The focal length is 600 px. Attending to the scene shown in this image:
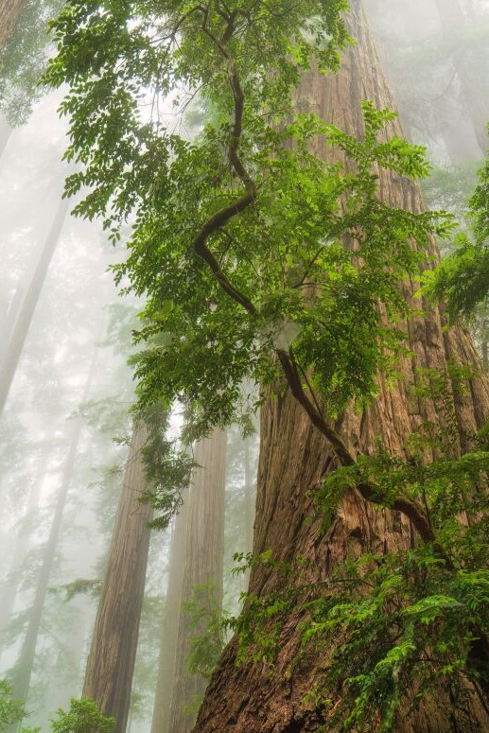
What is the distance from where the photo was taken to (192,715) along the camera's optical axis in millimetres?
8568

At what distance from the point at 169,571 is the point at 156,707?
5.49m

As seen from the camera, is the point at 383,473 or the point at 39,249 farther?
the point at 39,249

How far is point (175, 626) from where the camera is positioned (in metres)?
12.3

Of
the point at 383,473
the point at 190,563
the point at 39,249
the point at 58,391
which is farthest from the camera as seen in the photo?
the point at 39,249

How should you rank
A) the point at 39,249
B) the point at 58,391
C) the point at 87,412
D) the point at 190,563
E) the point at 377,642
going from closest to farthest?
the point at 377,642 < the point at 190,563 < the point at 87,412 < the point at 58,391 < the point at 39,249

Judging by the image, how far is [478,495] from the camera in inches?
82.9

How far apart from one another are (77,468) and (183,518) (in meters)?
24.0

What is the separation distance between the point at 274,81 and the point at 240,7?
830 mm

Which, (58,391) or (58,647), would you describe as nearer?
(58,647)

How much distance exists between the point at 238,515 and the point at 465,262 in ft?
51.3

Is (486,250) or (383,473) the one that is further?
(486,250)

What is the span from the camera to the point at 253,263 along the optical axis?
270 centimetres

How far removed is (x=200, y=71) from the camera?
9.69 ft

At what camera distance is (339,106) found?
5852 millimetres

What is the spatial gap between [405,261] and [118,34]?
62.8 inches

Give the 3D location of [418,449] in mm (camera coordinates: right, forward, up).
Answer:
(698, 2410, -321)

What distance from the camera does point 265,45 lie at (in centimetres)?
288

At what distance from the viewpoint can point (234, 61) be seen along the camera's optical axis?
2610 millimetres

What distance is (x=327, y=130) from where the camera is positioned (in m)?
2.62

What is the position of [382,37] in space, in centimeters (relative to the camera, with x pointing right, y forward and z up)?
(383, 1581, 916)

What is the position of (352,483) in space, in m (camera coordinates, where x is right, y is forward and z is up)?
(0.35, 1.93, -0.36)

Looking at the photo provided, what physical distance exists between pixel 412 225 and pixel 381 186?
2.69 m
